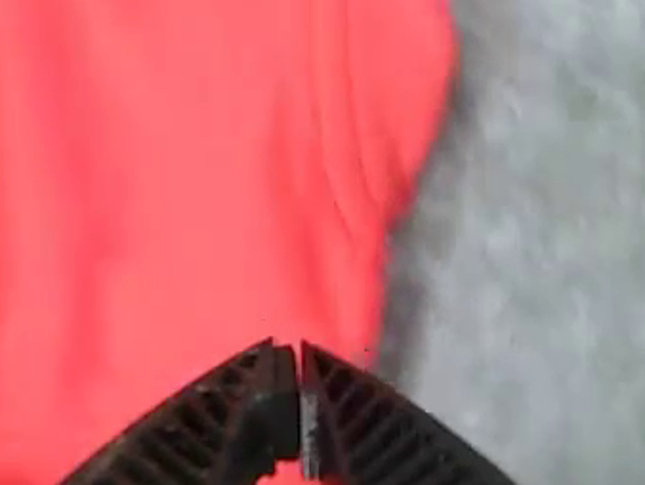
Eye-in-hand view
<question>Distance of the spot at <512, 146> from the lens?
A) 7.8 in B) 12.0 in</question>
<answer>A</answer>
<question>I need to know: is the spot at <527, 464> over 10 in from the camera?
A) No B) Yes</question>
<answer>A</answer>
<question>Depth of the spot at <174, 432> from the viewer?
A) 8.1 in B) 4.4 in C) 14.9 in</question>
<answer>B</answer>
<question>Would you say the spot at <121, 62> lies more than 20 in from where the camera is?
A) No B) Yes</question>
<answer>A</answer>
<question>distance camera the spot at <205, 319>
A) 1.0 in B) 4.1 in C) 8.1 in D) 2.0 in</question>
<answer>C</answer>
<question>How far from the camera would you say the spot at <262, 281> is?
A) 4.3 in B) 2.3 in C) 8.1 in</question>
<answer>C</answer>
<question>What distance is the spot at <2, 188> from the camera at?
A) 1.8 in B) 3.7 in C) 7.8 in D) 16.3 in</question>
<answer>C</answer>
